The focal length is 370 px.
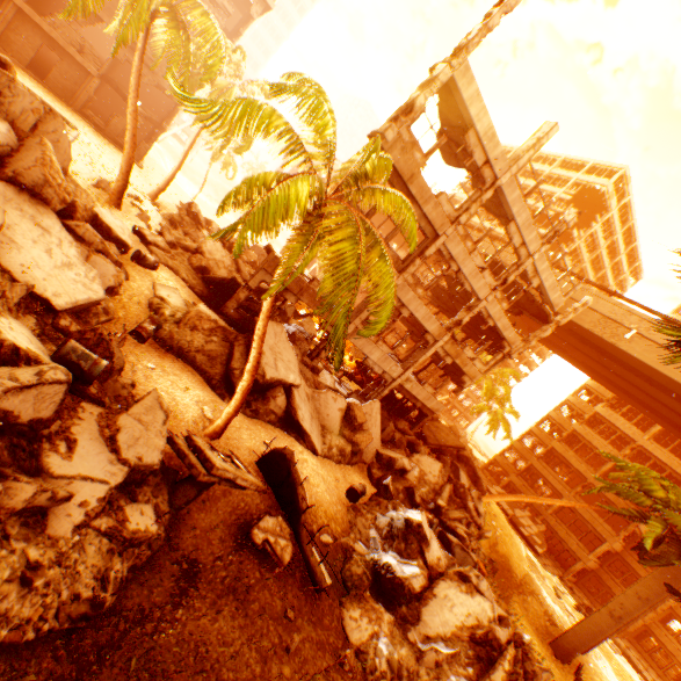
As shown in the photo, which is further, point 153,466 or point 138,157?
point 138,157

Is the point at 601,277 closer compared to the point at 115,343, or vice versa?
the point at 115,343

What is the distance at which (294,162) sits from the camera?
29.3ft

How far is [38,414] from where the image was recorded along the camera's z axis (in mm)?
5665

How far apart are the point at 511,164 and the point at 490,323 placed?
8.17 meters

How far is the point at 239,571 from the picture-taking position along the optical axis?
25.1ft

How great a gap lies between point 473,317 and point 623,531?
93.0ft

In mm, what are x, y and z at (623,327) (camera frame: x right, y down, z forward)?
(20662, -904, 27699)

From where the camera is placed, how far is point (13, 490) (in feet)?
16.7

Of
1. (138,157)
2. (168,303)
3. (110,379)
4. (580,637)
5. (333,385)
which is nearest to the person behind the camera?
(110,379)

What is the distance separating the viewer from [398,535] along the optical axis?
12210 mm

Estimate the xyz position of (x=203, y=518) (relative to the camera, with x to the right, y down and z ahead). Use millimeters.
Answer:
(-3043, 3940, 8084)

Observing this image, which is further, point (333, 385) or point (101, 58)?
point (101, 58)

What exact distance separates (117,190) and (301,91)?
13.2 m

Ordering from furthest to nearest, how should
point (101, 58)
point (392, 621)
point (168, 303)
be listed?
point (101, 58) > point (168, 303) > point (392, 621)

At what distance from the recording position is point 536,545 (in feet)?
116

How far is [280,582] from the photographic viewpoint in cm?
818

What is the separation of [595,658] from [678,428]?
18535 mm

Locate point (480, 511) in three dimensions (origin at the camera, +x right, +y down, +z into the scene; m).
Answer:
(7.49, 9.16, 19.92)

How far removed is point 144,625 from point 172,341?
26.8ft

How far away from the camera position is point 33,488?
5.19 m

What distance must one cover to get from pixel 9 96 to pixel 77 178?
7208 mm

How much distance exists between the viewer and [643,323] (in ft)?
88.6
